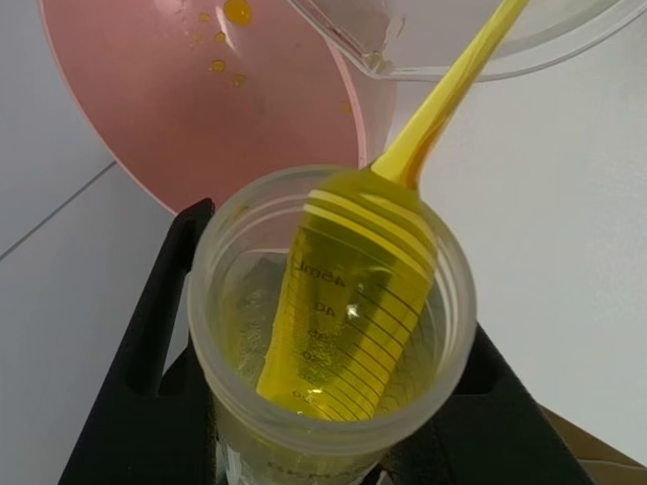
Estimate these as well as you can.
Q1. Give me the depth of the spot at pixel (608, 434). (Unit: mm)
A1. Looks like 341 millimeters.

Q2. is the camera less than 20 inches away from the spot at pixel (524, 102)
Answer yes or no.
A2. Yes

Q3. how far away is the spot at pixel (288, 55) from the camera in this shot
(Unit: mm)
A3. Estimated at 255 millimeters.

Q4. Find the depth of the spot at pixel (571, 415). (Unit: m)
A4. I'd estimate 0.348 meters.

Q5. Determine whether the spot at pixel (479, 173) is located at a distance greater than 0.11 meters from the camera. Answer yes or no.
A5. Yes

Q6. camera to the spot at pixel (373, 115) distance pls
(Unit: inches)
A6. That's 6.9 inches.

